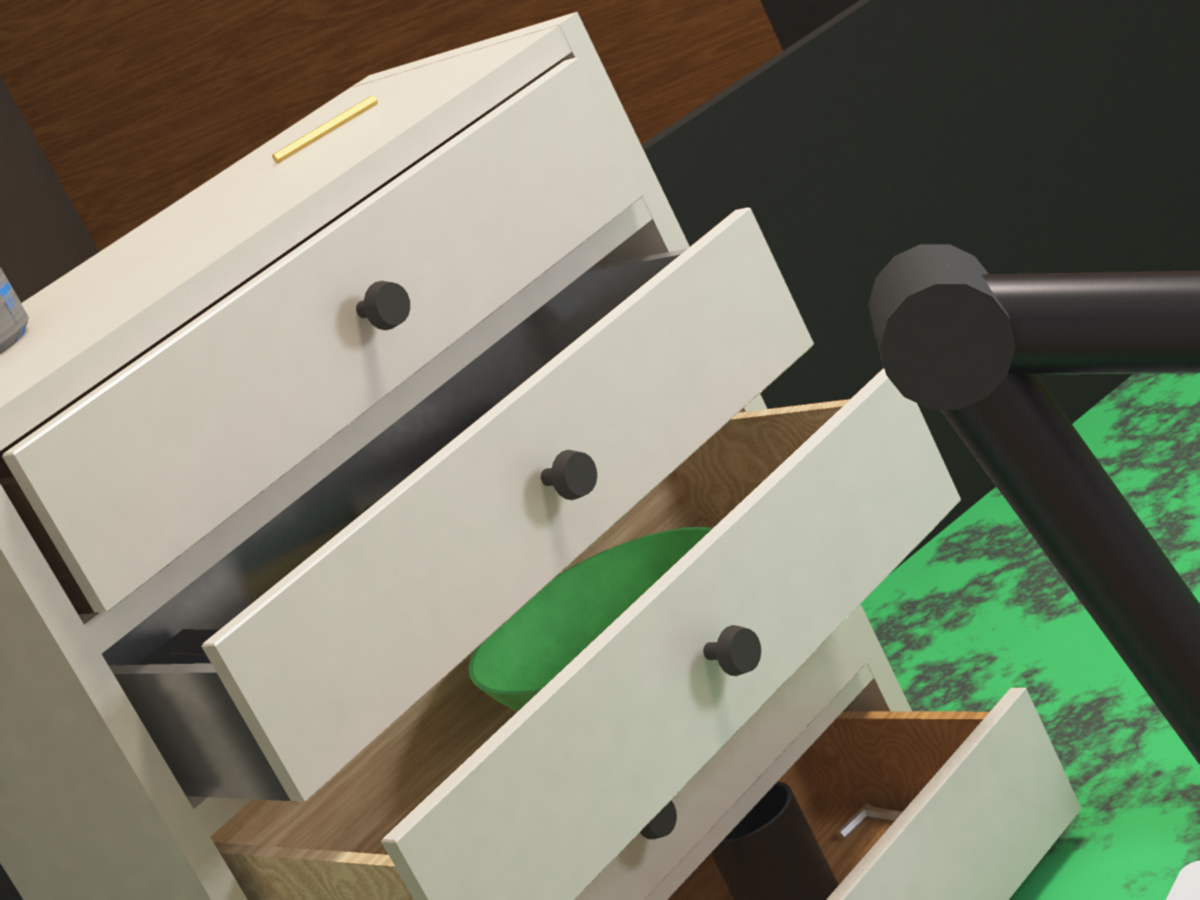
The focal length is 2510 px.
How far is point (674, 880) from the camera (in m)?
1.55
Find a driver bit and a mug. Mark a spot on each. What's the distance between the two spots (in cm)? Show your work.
Driver bit: pixel (324, 129), depth ≈ 155.9 cm
Mug: pixel (774, 853), depth ≈ 158.7 cm
Offset in the image plane ≈ 53.5 cm
Depth offset = 158.7 - 155.9 = 2.8 cm
Total distance = sqrt(offset in the image plane^2 + depth offset^2) = sqrt(53.5^2 + 2.8^2) = 53.6 cm
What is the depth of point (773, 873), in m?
1.59
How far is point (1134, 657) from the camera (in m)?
1.02
